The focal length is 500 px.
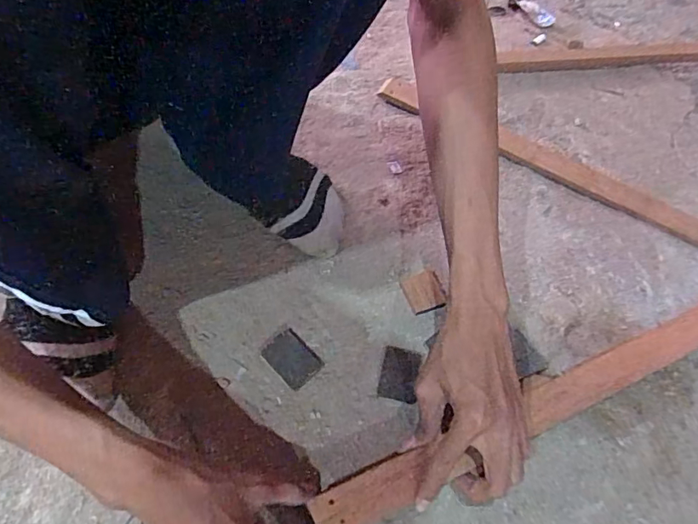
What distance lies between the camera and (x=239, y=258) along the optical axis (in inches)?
20.60

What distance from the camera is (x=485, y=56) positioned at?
1.340 ft

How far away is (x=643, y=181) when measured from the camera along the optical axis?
629mm

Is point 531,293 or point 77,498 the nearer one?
point 77,498

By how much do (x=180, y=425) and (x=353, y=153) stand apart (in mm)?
358

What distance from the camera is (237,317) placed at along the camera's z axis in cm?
48.7

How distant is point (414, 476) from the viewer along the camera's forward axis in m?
0.40

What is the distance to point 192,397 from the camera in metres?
0.45

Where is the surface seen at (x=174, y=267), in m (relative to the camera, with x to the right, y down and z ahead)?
(-0.180, 0.005, 0.512)

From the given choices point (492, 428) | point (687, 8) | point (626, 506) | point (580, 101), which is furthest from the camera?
point (687, 8)

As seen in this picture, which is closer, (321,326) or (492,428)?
(492,428)

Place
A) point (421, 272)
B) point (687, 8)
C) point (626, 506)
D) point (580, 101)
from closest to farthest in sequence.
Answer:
point (626, 506)
point (421, 272)
point (580, 101)
point (687, 8)

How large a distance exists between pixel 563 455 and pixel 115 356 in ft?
1.36

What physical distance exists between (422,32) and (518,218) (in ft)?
0.85

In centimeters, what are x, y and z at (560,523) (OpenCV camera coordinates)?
(17.8, 22.0, 42.5)

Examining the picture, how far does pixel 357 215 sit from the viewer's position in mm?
561

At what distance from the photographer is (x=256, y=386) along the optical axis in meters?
0.46

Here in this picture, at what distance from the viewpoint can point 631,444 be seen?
461 millimetres

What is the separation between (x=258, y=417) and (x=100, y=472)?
0.14 metres

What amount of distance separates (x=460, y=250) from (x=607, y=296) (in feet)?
0.77

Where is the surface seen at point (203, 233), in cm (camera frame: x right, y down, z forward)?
(-15.6, -3.1, 53.5)

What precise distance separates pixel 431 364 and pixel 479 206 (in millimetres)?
136

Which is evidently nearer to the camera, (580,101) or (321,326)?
(321,326)
